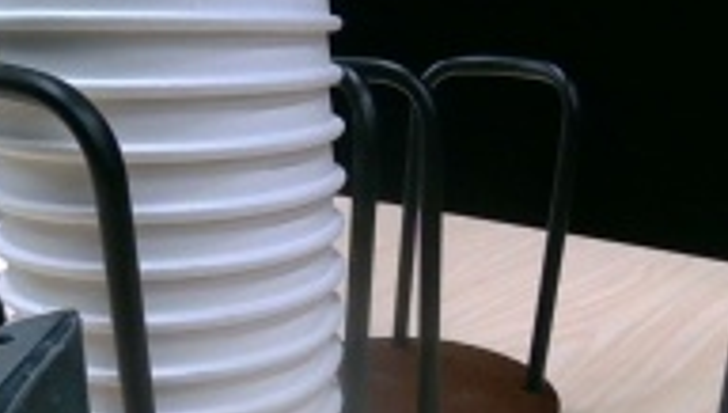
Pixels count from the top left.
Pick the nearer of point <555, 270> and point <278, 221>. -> point <278, 221>
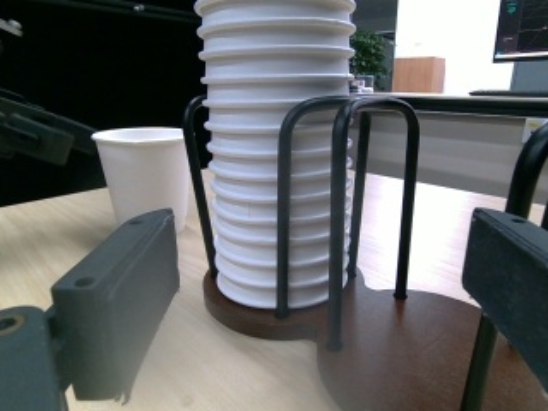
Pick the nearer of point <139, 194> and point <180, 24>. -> point <139, 194>
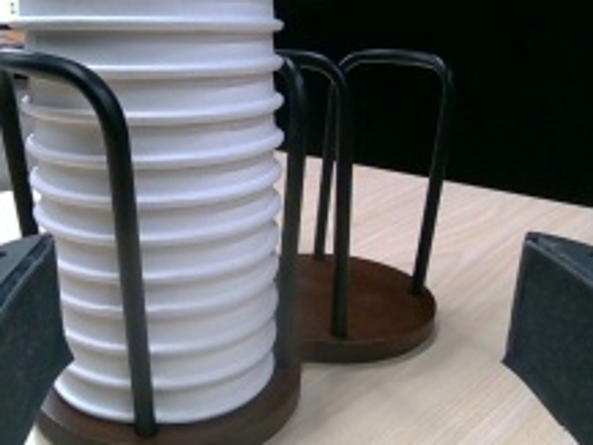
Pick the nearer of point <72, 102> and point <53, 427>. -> point <72, 102>
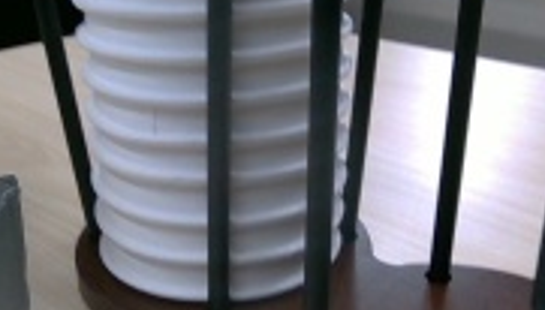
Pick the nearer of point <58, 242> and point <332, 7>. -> point <332, 7>
